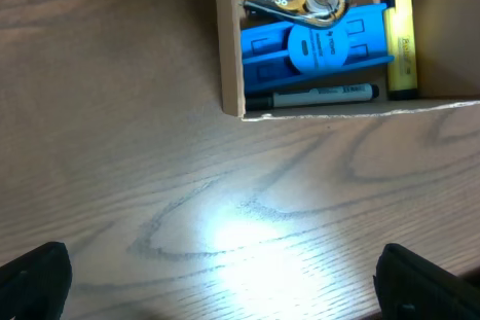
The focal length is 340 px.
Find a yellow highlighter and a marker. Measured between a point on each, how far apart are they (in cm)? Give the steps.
Yellow highlighter: pixel (399, 24), depth ≈ 29.8 cm
Marker: pixel (354, 93), depth ≈ 30.2 cm
Offset across the image ≈ 7.3 cm
Depth offset = 30.2 - 29.8 = 0.4 cm
Total distance = √(offset across the image² + depth offset²) = √(7.3² + 0.4²) = 7.3 cm
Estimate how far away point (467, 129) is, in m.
0.334
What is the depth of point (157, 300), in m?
0.326
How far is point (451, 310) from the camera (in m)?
0.063
